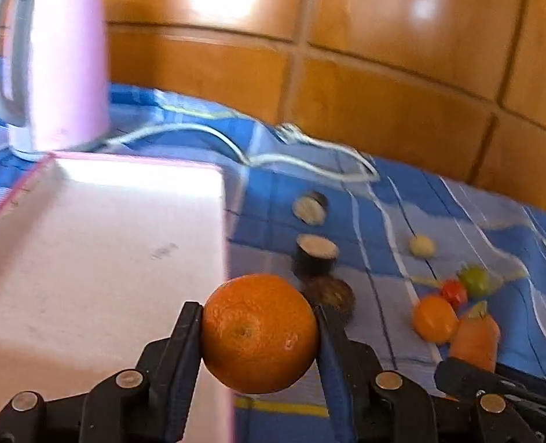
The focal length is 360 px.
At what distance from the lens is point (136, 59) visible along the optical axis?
0.52m

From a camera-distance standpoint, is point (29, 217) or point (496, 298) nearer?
point (29, 217)

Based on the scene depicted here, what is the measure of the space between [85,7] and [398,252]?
1.452 ft

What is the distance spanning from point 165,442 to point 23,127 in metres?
0.41

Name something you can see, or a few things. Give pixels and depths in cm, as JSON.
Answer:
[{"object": "kettle", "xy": [51, 57], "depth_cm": 30.4}, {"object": "orange", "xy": [257, 333], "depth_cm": 10.0}, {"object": "pink tray", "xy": [74, 277], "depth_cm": 22.1}]

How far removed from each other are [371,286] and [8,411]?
0.28m

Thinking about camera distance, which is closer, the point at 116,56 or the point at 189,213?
the point at 189,213

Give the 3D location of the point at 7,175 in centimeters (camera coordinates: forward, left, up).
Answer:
(31.8, 29.9, 5.2)

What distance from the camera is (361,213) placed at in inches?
16.00

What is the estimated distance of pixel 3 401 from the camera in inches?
5.04

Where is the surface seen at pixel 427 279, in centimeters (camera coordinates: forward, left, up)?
(32.7, -15.3, -5.7)

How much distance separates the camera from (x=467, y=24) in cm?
47.5

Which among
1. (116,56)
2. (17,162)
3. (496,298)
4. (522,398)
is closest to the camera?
(522,398)

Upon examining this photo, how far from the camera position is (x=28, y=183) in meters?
0.27

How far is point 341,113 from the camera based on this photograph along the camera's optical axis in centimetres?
56.9

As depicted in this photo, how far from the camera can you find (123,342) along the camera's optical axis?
0.19 m

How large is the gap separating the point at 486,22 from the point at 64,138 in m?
0.68

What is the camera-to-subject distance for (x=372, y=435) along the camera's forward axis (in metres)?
0.06
